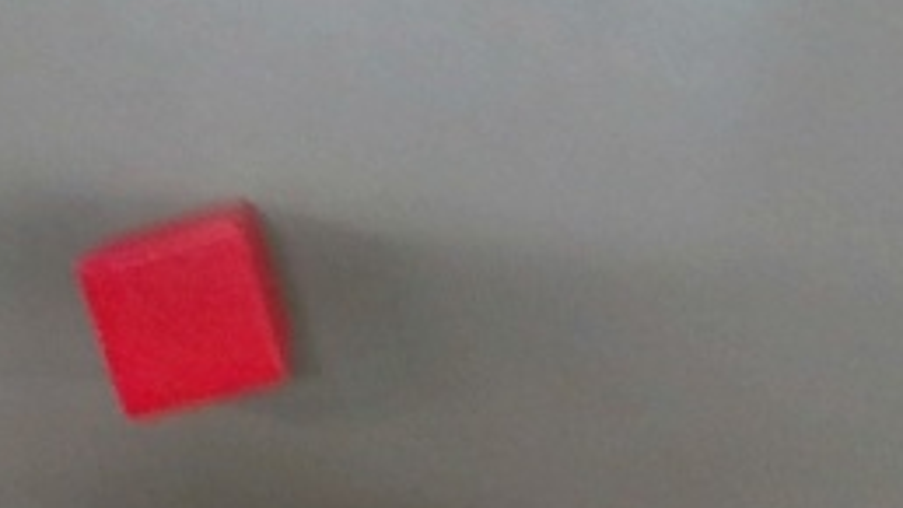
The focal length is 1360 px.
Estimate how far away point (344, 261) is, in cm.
42.8
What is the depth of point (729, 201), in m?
0.42
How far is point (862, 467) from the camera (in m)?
0.43
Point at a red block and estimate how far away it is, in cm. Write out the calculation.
Position in the image: (180, 292)
Edge pixels: (164, 227), (207, 400)
Apparent size = sqrt((207 - 164)**2 + (400 - 227)**2) = 178 px
Actual size ~ 5.1 cm
Depth = focal length * actual size / apparent size = 1360 * 5.1 / 178 = 39.0 cm
